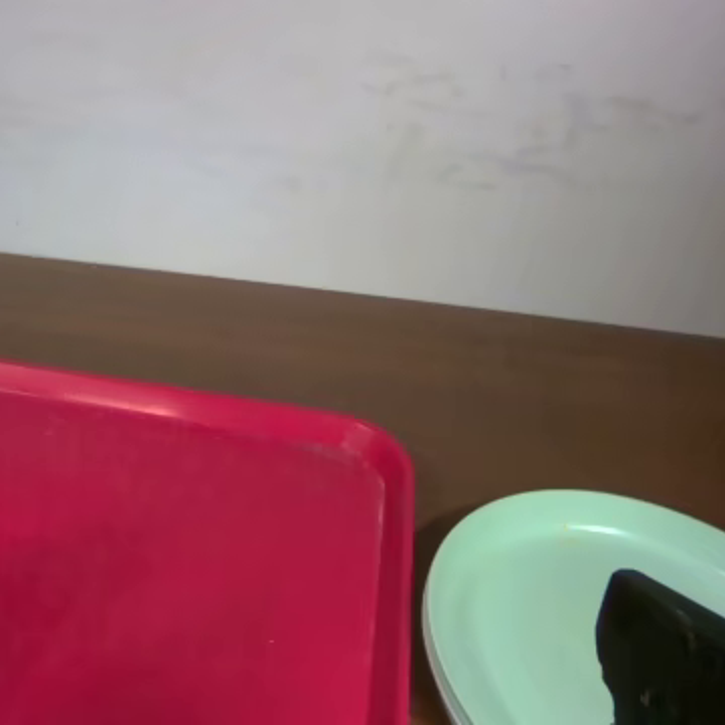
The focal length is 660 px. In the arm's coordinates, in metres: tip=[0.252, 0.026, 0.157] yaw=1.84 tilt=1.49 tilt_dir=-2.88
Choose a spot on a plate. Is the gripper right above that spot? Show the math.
Plate: pixel (538, 546)
Spot straight below the gripper: below the picture
Gap right in the picture: about 0.140 m
Gap up in the picture: about 0.181 m
Picture right, in the arm's axes = (cos(yaw), sin(yaw)) = (cos(1.84), sin(1.84)) = (-0.266, 0.964)
Picture up, in the arm's axes = (-sin(yaw), cos(yaw)) = (-0.964, -0.266)
Move = gap right * picture right + gap up * picture up = 0.140 * (-0.266, 0.964) + 0.181 * (-0.964, -0.266) = (-0.212, 0.087) m
New position = tip + move = (0.252, 0.026) + (-0.212, 0.087) = (0.040, 0.113) m
Distance to move = sqrt((-0.212)^2 + 0.087^2) = 0.229 m
Lined up (within 0.02 m)? 0.229 >= 0.02, so no
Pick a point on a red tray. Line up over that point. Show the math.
Red tray: pixel (172, 522)
Spot straight below the gripper: below the picture
Gap right in the picture: about -0.050 m
Gap up in the picture: about 0.194 m
Picture right, in the arm's axes = (cos(yaw), sin(yaw)) = (cos(1.84), sin(1.84)) = (-0.266, 0.964)
Picture up, in the arm's axes = (-sin(yaw), cos(yaw)) = (-0.964, -0.266)
Move = gap right * picture right + gap up * picture up = -0.050 * (-0.266, 0.964) + 0.194 * (-0.964, -0.266) = (-0.174, -0.100) m
New position = tip + move = (0.252, 0.026) + (-0.174, -0.100) = (0.078, -0.074) m
Distance to move = sqrt((-0.174)^2 + (-0.100)^2) = 0.201 m
Lined up to begin with (within 0.02 m)? 0.201 >= 0.02, so no
